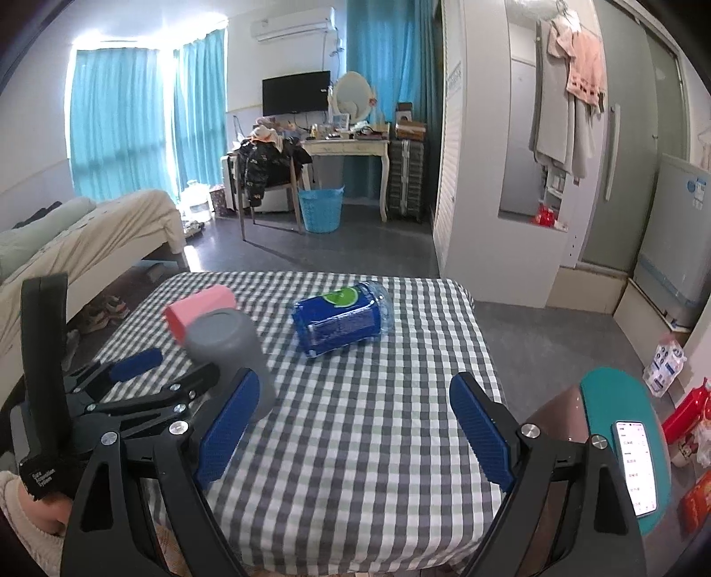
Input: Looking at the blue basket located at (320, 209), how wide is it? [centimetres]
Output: My estimate is 31.0 cm.
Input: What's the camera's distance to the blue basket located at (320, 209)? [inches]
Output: Roughly 77.1 in from the viewpoint.
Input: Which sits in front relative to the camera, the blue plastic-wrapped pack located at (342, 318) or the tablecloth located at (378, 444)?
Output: Closer: the tablecloth
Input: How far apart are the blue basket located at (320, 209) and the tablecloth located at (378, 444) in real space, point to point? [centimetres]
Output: Somewhere around 192.6 cm.
